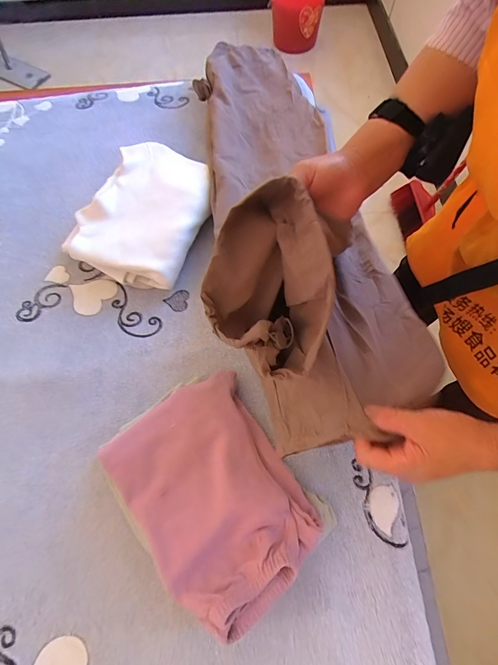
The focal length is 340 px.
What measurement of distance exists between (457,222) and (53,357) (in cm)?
65.5

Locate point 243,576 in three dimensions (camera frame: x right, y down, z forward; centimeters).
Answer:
(-0.6, 28.5, 39.6)

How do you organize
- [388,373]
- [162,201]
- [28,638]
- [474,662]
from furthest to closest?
[474,662] > [162,201] > [28,638] > [388,373]

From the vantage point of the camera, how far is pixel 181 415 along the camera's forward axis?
47.4 cm

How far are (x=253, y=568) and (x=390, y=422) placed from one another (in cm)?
23.7

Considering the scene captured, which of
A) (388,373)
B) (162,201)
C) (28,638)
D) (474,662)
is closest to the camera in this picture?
(388,373)

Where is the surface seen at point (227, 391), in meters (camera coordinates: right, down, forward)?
(-0.032, 0.087, 0.503)

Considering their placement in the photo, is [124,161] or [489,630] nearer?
[124,161]

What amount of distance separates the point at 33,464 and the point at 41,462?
0.47 inches

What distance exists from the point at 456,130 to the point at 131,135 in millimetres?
714

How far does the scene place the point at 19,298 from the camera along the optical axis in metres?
0.625

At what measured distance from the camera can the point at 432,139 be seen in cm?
33.9

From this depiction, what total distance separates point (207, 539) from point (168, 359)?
0.272 metres

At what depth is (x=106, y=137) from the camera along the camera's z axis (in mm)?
784

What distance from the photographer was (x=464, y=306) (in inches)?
21.16

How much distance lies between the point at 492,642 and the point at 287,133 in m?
1.323

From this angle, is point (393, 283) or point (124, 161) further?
point (124, 161)

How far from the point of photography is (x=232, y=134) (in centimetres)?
67.9

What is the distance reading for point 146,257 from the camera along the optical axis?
57.9cm

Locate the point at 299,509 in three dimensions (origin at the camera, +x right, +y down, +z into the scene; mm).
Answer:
(64, 225, 431)

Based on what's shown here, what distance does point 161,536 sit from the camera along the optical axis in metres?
0.409

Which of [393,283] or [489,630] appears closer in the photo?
[393,283]

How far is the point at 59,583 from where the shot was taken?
1.484 ft
